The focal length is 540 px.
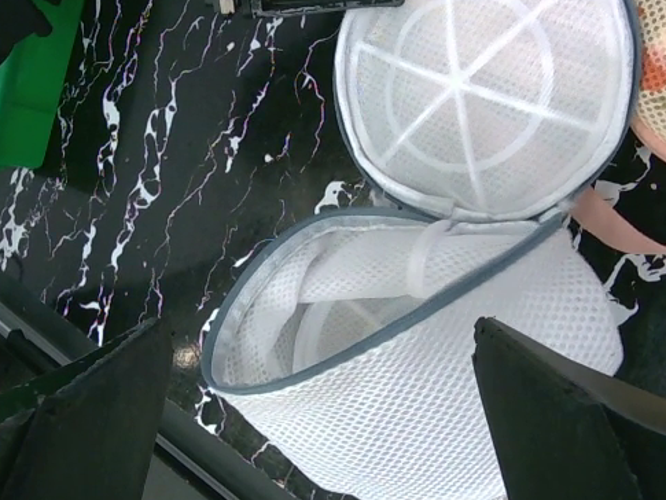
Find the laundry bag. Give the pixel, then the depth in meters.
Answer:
[457,432], 0.235 meters

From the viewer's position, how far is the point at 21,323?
474 millimetres

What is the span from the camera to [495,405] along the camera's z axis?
13.1cm

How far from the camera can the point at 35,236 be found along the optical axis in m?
0.47

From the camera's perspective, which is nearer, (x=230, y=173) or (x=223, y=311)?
(x=223, y=311)

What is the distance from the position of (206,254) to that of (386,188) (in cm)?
14.8

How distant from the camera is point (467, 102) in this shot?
277 millimetres

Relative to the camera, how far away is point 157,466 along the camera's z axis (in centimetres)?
40.0

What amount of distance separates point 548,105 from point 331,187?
143mm

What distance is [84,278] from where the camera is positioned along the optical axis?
0.44 m

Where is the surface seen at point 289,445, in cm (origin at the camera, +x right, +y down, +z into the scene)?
(-2.1, 9.5, 26.0)

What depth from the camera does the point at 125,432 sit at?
11.3 cm

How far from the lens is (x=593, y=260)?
0.940ft

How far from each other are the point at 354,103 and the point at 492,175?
9.4 cm

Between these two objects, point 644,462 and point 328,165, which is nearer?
point 644,462

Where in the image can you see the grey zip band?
(293,234)

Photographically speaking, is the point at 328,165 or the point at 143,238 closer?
the point at 328,165

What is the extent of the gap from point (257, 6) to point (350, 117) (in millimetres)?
83

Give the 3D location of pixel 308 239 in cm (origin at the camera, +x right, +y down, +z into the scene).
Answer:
(-1.4, -0.6, 29.5)
